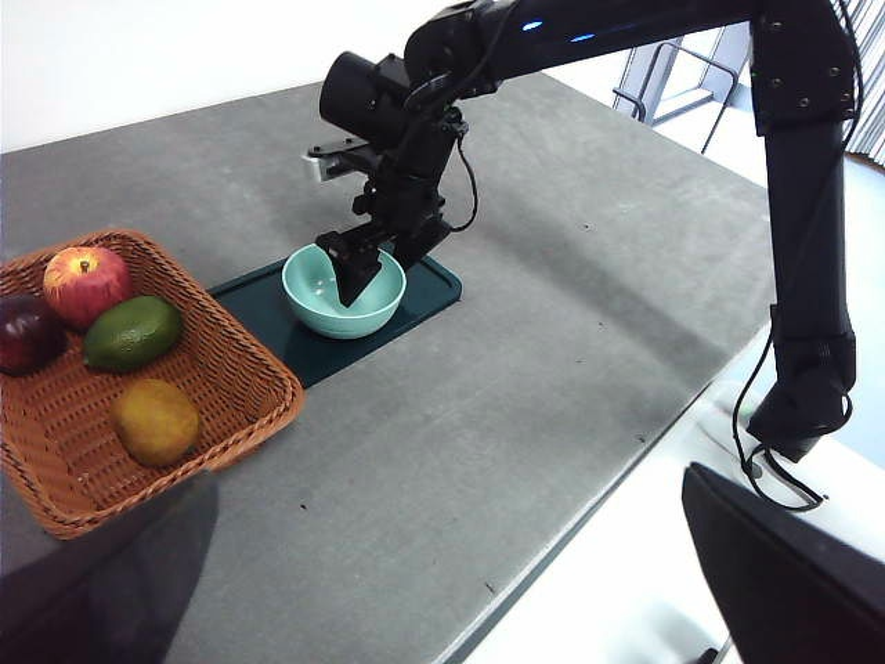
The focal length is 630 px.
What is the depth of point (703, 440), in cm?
62.0
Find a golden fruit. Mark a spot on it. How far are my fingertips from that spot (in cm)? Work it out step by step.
Where the fingertips would meet: pixel (457, 483), depth ≈ 12.3 cm
Golden fruit: pixel (156, 422), depth ≈ 47.3 cm
Forward = object depth - fingertip depth = 47.3 - 12.3 = 35.0 cm
Right of the fingertips ≈ -22.3 cm
Down from the fingertips ≈ 3.8 cm
Total distance = √(forward² + right² + down²) = √(35.0² + (-22.3)² + 3.8²) = 41.7 cm
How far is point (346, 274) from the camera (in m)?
0.60
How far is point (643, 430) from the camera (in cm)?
61.9
